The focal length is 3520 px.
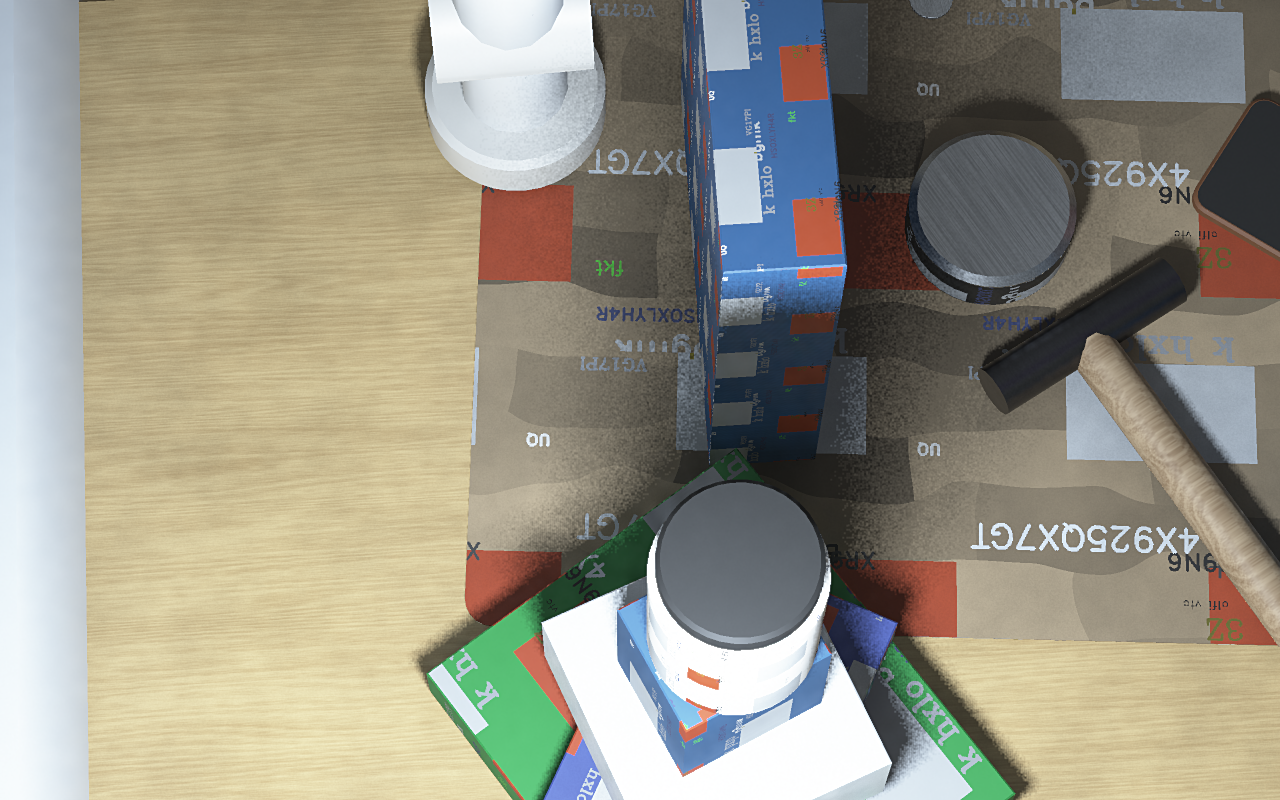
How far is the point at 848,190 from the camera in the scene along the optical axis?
1812 mm

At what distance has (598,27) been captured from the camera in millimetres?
1841

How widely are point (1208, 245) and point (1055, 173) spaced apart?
9.2 cm

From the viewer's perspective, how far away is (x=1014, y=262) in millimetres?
1762

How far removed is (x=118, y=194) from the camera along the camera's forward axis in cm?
181.1

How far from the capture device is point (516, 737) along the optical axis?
168.1 cm

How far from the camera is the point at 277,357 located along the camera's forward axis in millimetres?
1783

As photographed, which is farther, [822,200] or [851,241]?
[851,241]

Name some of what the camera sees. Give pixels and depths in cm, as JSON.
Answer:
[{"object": "jar", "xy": [736, 596], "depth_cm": 139.6}, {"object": "hammer", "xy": [1143, 419], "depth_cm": 174.7}]

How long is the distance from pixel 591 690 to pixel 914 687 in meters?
0.179

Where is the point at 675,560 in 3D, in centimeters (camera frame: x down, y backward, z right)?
(6.4, -140.1, 1.4)

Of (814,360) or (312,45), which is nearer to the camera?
(814,360)

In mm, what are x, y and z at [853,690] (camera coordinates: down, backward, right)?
(132, -1598, 97)

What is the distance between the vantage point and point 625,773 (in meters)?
1.585

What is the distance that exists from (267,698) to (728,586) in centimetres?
40.2

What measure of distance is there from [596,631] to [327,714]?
18.5 centimetres

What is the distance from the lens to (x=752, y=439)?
1.727 meters
